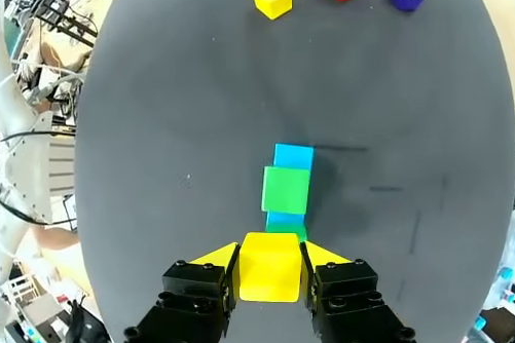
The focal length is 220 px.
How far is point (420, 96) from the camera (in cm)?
18.6
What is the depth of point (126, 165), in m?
0.21
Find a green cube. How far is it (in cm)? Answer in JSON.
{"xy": [286, 186], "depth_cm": 14.2}
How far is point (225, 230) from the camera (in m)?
0.20
